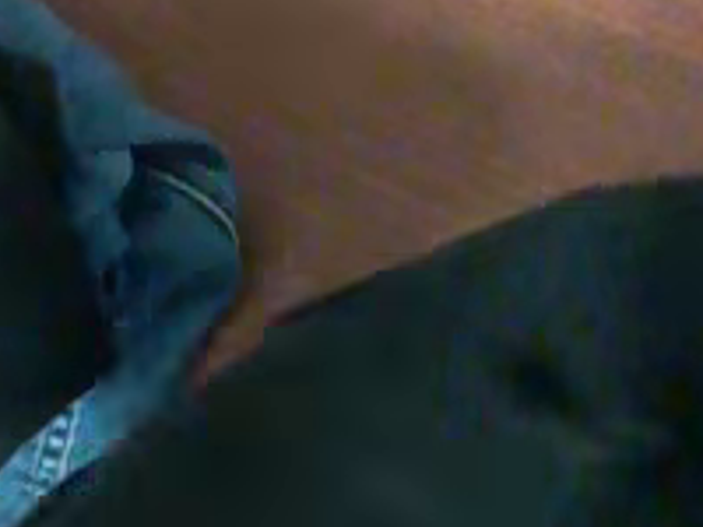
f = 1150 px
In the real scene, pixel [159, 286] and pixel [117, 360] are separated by 3 centimetres, point to point.
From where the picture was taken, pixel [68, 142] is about 31 centimetres away.
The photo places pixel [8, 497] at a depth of 35 centimetres.
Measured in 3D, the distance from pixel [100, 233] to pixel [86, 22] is 13 centimetres.
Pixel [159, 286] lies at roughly 36 centimetres from the camera.
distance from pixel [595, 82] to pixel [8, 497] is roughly 23 centimetres
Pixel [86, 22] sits 42 centimetres from the camera.
